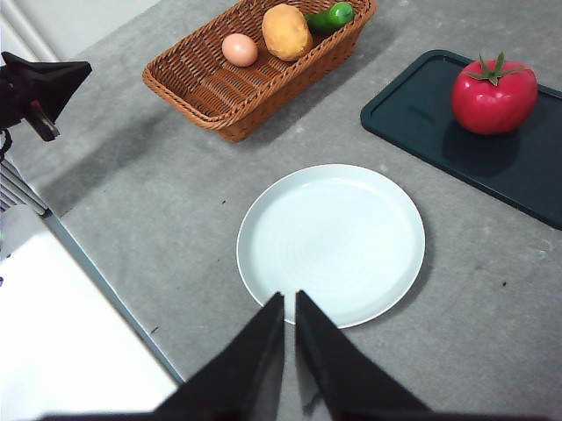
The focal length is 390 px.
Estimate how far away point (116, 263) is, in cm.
45.2
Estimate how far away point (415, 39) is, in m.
0.560
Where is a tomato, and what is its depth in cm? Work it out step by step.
Pixel: (494, 92)
Edges: (457, 76), (527, 114)
Size in pixels = sqrt((527 - 457)^2 + (114 - 76)^2) = 80 px
Actual size ≈ 7.9 cm
Distance = focal length * actual size / size in pixels = 390 * 7.9 / 80 = 38.5 cm
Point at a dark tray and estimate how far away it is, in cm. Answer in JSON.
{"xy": [514, 166], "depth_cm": 41.0}
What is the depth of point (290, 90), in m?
0.519
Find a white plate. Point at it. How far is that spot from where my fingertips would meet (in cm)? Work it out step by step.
Where the fingertips would meet: at (291, 304), depth ≈ 12.3 cm
White plate: at (335, 232), depth ≈ 41.0 cm
Forward = object depth - fingertip depth = 41.0 - 12.3 = 28.7 cm
Right of the fingertips ≈ 4.8 cm
Down from the fingertips ≈ -0.5 cm
Straight-line distance = sqrt(forward^2 + right^2 + down^2) = sqrt(28.7^2 + 4.8^2 + (-0.5)^2) = 29.1 cm
